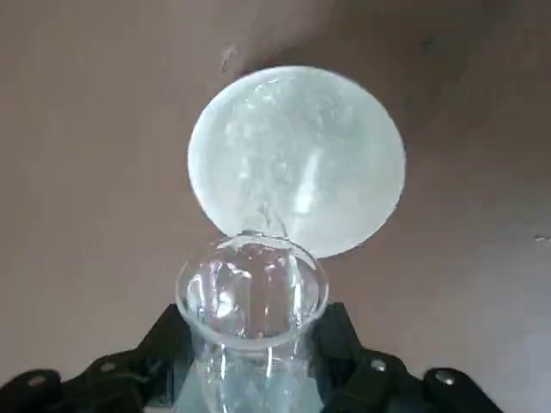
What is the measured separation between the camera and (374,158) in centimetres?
17.7

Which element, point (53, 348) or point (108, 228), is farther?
point (53, 348)

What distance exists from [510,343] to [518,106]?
230 millimetres

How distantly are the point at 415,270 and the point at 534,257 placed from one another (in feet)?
0.278

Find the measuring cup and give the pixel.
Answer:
[252, 297]

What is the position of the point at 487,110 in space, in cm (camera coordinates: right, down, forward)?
(12.2, -5.8, 19.3)

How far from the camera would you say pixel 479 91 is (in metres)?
0.188

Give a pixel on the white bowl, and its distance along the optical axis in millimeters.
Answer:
(298, 158), 190 millimeters

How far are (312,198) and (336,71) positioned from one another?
0.244 feet

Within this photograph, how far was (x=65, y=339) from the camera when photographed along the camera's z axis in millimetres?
398

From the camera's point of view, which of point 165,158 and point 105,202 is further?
point 105,202

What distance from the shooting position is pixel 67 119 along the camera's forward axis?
0.754ft

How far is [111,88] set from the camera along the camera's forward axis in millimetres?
213

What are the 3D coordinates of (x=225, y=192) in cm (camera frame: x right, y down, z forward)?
(-3.2, -1.1, 20.4)

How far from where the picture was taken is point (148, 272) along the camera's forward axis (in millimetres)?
309

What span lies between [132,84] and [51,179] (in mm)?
115

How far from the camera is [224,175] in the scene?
0.201m

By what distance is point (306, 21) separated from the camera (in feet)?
0.586
